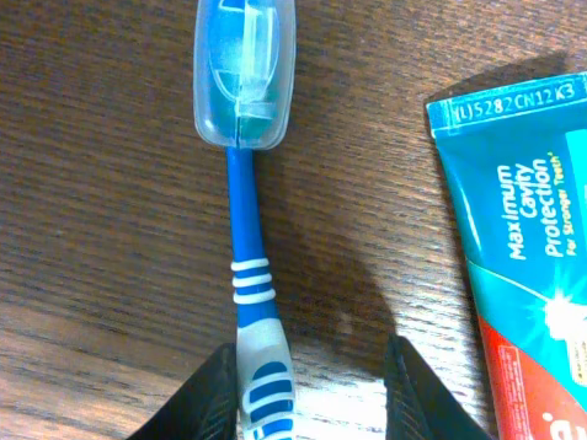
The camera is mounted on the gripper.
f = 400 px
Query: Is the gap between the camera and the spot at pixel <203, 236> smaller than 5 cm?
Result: Nope
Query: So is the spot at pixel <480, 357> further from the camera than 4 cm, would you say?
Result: Yep
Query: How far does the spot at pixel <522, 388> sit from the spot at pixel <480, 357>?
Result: 1.3 cm
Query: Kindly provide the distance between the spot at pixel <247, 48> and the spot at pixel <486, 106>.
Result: 5.0 cm
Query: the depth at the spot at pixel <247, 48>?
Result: 7.7 cm
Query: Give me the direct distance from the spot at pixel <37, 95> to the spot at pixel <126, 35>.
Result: 2.5 cm
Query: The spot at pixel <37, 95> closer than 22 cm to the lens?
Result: Yep
